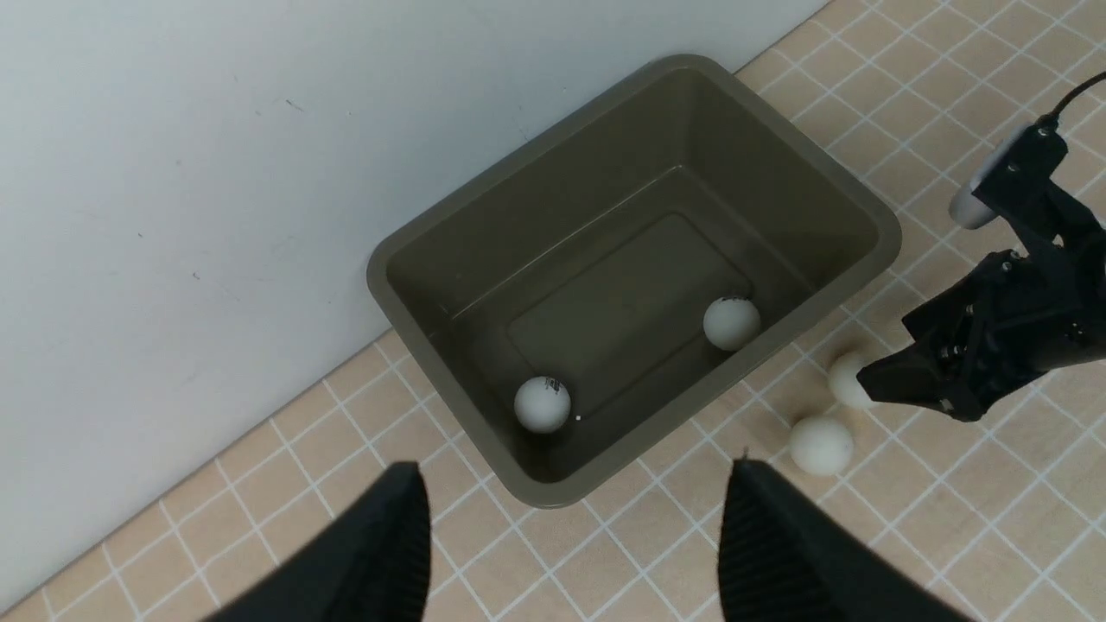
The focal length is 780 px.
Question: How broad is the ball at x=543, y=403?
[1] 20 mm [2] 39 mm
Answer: 2

